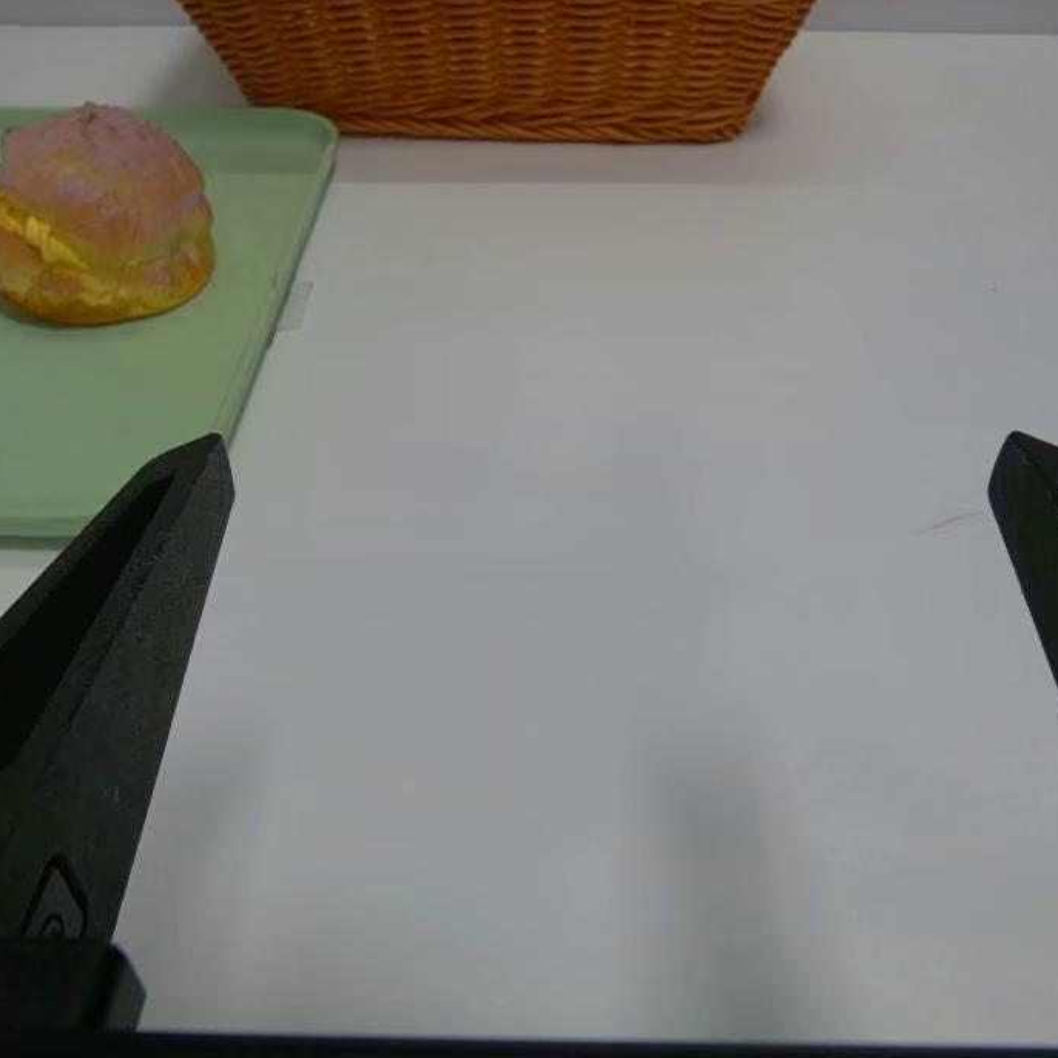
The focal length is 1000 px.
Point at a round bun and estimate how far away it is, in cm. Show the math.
Location: (91, 212)
Opposite edges: (62, 115), (109, 321)
Size in pixels = sqrt((109 - 62)^2 + (321 - 115)^2) = 211 px
Physical size ≈ 6.7 cm
Distance from the camera = focal length * physical size / size in pixels = 1000 * 6.7 / 211 = 31.8 cm
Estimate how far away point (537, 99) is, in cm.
43.7
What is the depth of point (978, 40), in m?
0.560
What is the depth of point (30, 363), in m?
0.322
